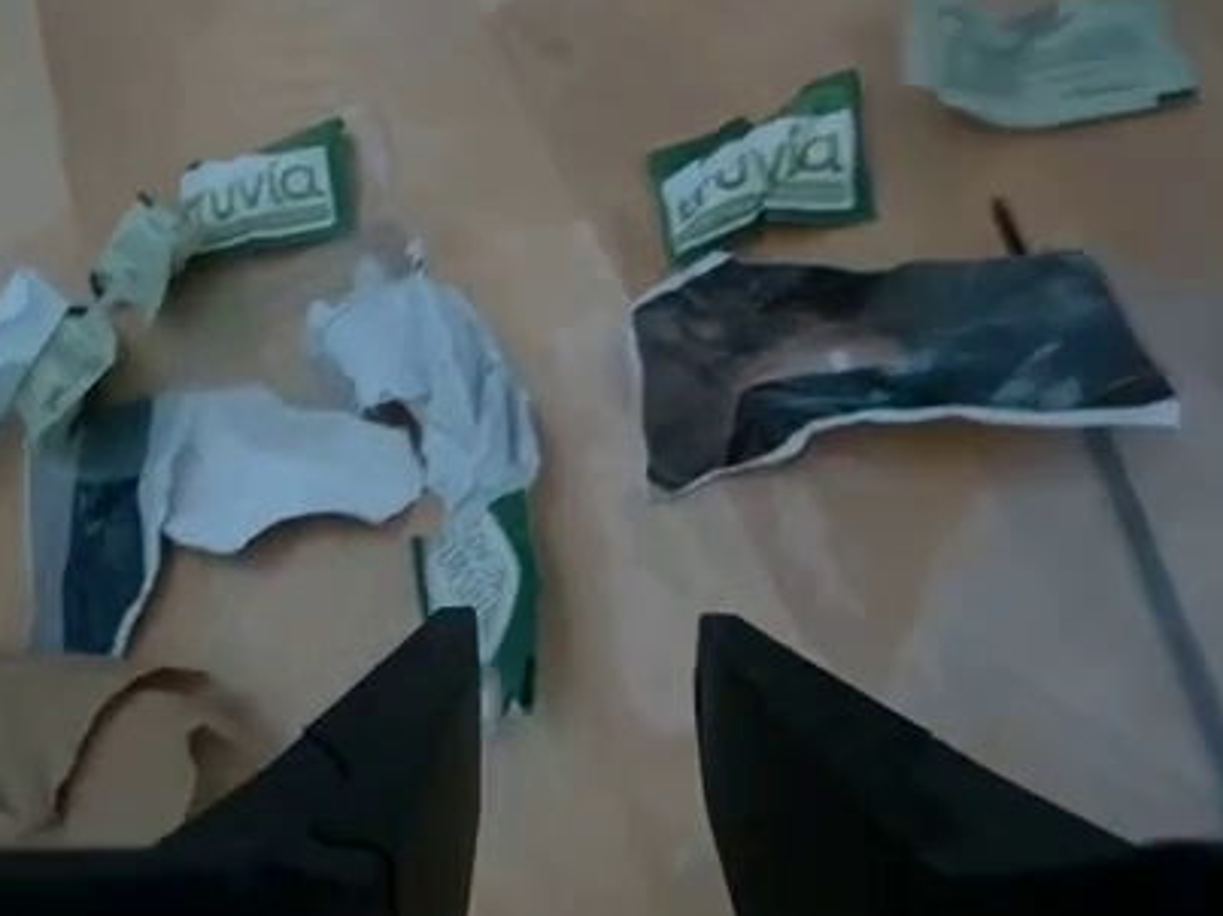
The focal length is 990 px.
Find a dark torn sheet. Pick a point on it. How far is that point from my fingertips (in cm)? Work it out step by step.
Where the fingertips would meet: at (582, 658), depth ~ 10.9 cm
Dark torn sheet: at (887, 365), depth ~ 19.6 cm
Ahead = object depth - fingertip depth = 19.6 - 10.9 = 8.7 cm
Right of the fingertips ~ 6.9 cm
Down from the fingertips ~ -4.3 cm
Total distance = sqrt(ahead**2 + right**2 + down**2) = sqrt(8.7**2 + 6.9**2 + (-4.3)**2) = 11.9 cm
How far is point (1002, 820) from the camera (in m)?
0.06
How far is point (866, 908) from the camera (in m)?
0.07
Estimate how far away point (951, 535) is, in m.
0.18
